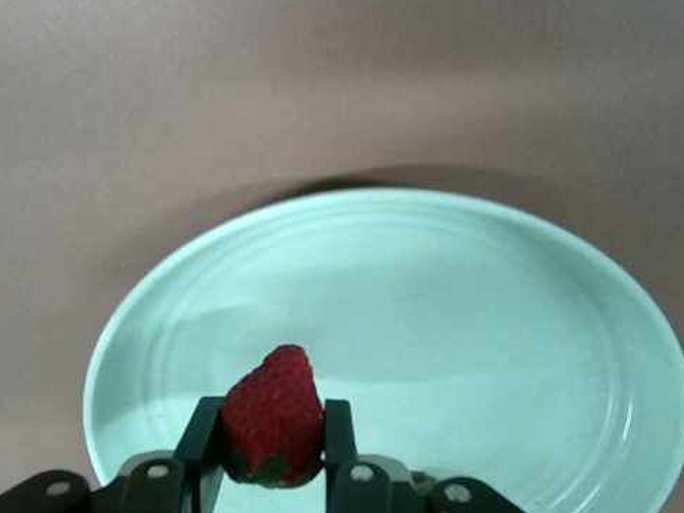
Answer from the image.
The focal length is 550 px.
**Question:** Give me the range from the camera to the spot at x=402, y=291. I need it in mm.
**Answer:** Depth: 185 millimeters.

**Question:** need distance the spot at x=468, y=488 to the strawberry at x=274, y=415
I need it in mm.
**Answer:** approx 49 millimeters

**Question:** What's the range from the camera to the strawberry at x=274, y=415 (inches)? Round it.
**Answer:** About 5 inches from the camera.

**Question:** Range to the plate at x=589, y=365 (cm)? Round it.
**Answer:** That's 19 centimeters.

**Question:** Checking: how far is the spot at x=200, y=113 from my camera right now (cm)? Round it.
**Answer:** I'd say 16 centimeters.

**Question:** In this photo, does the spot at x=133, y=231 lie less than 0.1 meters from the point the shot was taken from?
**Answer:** No.

